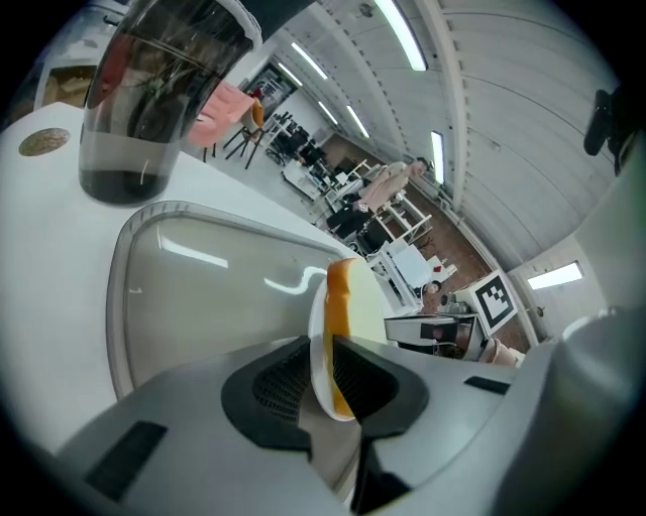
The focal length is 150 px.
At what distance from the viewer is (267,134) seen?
458.4cm

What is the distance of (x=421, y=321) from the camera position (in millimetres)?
167

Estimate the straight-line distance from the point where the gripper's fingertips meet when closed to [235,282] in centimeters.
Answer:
8.3

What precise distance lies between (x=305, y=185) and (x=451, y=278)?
4.030m

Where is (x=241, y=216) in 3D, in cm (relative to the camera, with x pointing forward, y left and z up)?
(15.9, 9.1, 5.0)

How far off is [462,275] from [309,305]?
13.464 ft

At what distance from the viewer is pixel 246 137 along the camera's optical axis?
1.614 metres

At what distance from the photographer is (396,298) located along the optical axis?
5.013 feet

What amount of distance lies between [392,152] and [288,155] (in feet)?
10.219

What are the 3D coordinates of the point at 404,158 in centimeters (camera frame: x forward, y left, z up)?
(356.5, -233.5, 287.2)

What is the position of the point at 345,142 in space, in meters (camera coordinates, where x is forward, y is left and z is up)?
(4.781, -0.877, 4.316)

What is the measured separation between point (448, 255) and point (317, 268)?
406.3 centimetres

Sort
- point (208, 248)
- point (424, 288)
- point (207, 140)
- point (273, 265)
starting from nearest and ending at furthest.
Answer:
point (208, 248), point (273, 265), point (207, 140), point (424, 288)

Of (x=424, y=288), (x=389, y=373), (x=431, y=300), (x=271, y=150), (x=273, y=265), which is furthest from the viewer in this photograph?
(x=271, y=150)

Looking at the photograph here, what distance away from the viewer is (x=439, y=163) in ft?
6.783

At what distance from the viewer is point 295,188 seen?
130.11 inches

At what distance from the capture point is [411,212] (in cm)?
344.4

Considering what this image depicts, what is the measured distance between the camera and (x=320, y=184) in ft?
11.538

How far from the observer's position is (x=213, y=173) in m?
0.162

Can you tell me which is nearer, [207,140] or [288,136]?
[207,140]

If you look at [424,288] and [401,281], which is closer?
[401,281]

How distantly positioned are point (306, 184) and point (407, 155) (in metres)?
2.881

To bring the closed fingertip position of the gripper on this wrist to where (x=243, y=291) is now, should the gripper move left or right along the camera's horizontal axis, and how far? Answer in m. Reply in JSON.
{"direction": "left", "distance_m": 0.069}

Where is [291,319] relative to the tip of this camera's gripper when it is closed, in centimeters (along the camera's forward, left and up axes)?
(2.2, 3.6, -0.1)

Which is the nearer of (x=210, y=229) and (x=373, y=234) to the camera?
(x=210, y=229)

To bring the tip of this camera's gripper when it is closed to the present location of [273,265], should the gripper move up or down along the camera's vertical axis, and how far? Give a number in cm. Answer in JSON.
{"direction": "up", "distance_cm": 4.7}

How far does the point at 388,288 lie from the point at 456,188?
9.223 ft
